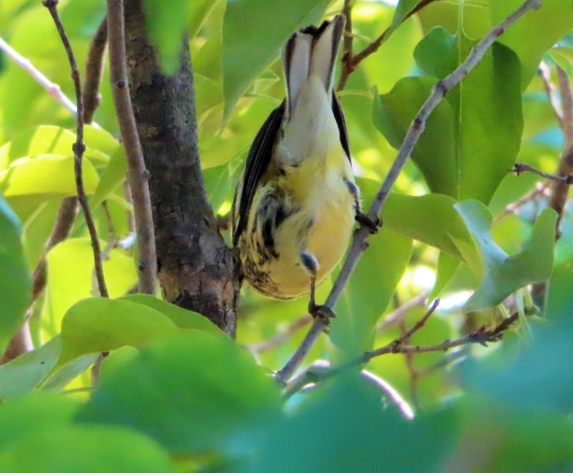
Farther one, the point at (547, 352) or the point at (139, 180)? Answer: The point at (139, 180).
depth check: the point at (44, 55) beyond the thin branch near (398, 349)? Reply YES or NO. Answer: YES.
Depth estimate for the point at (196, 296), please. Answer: About 37.9 cm.
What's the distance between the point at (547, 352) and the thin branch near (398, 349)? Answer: About 16.6 cm.
